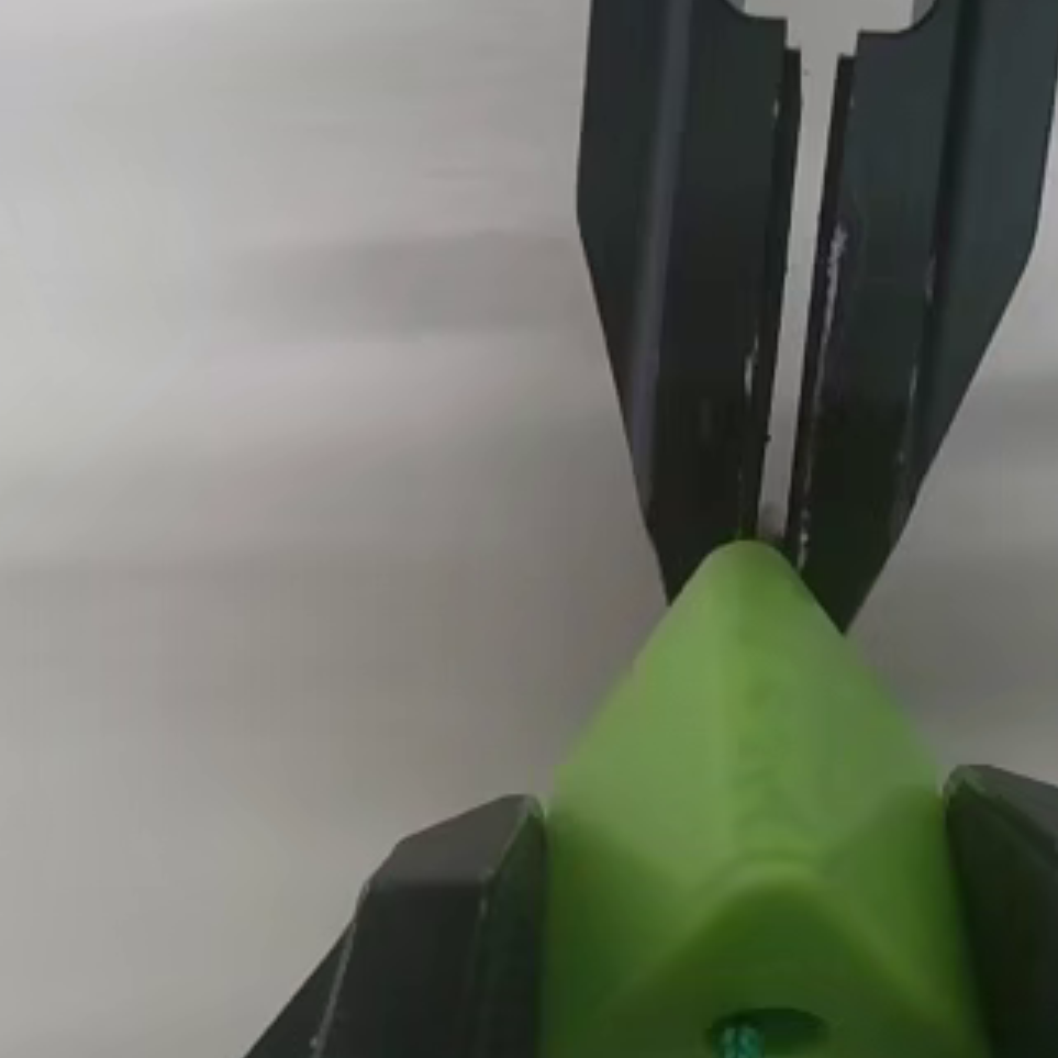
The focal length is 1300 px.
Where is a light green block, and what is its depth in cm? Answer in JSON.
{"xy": [753, 838], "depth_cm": 7.8}
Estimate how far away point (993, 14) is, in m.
0.090
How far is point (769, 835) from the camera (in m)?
0.078
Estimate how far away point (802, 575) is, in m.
0.104
